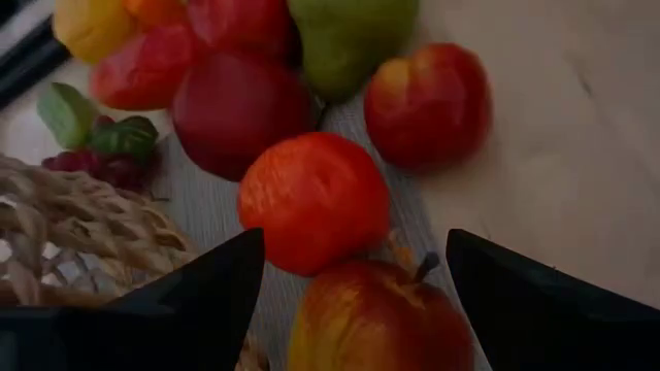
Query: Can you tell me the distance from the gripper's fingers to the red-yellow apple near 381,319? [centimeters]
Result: About 3.1 centimeters straight-line.
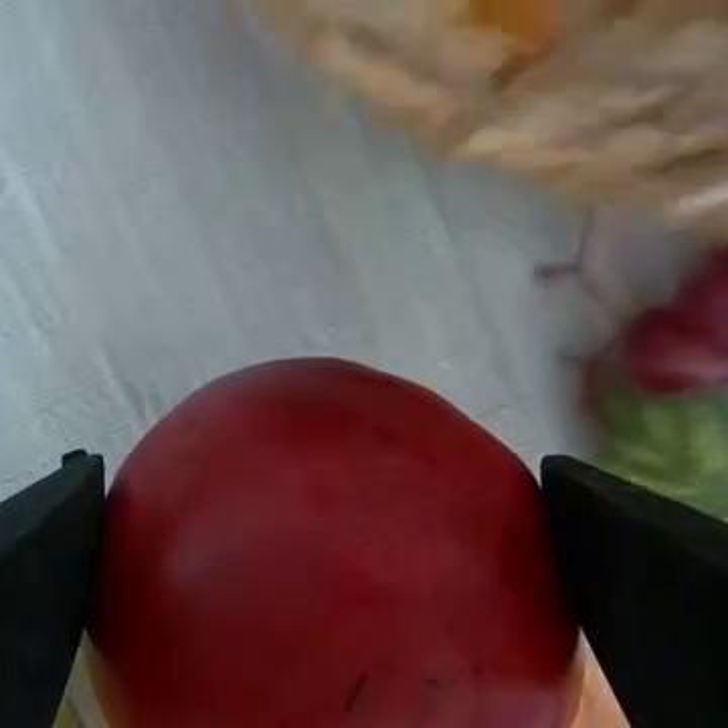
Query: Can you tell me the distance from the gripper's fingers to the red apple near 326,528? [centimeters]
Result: About 2.7 centimeters straight-line.
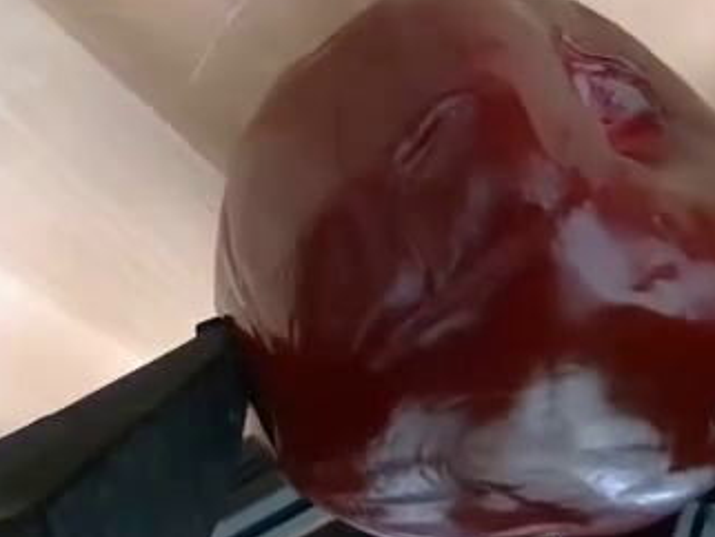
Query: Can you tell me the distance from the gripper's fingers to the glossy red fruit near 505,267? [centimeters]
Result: About 3.6 centimeters straight-line.
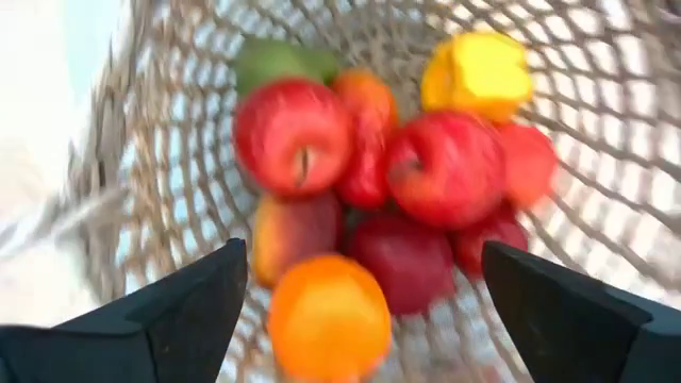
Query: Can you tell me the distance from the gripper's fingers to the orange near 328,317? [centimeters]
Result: About 8.1 centimeters straight-line.
